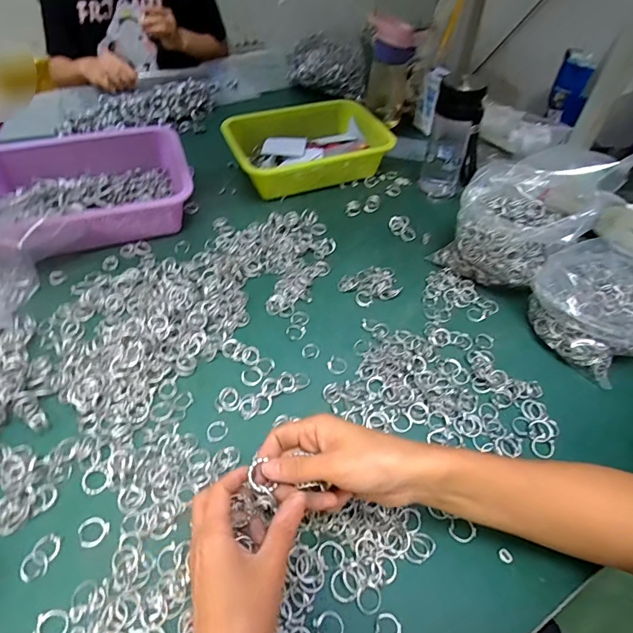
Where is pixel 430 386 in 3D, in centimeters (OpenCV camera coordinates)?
(12.9, 7.9, 47.9)

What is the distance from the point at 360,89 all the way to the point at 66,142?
0.612m

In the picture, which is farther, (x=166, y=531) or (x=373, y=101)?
(x=373, y=101)

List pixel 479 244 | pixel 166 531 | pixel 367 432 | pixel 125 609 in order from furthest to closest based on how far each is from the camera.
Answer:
pixel 479 244, pixel 166 531, pixel 125 609, pixel 367 432

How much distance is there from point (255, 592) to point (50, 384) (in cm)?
34.5

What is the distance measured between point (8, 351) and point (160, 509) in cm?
26.5

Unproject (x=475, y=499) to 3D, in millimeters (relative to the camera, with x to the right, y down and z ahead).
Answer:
(115, 132, 306)

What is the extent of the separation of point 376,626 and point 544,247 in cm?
45.9

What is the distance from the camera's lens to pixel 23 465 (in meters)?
0.405

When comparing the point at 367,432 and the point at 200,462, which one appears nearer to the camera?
the point at 367,432

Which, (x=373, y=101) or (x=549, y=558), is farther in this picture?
(x=373, y=101)

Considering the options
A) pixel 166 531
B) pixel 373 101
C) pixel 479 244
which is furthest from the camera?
pixel 373 101

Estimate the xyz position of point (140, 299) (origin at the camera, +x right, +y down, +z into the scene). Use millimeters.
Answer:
(-229, -22, 551)

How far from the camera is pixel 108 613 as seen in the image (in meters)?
0.340

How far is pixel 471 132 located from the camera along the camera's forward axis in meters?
0.641

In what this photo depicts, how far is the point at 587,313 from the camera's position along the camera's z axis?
47.8cm

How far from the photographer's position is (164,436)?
43.6 centimetres

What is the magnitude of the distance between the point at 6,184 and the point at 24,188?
0.061 m

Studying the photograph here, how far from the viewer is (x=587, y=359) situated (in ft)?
1.619

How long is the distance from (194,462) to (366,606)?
20.0 centimetres

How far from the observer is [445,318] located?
1.833 feet

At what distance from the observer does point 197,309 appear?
538 millimetres

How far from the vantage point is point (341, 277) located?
1.962 feet
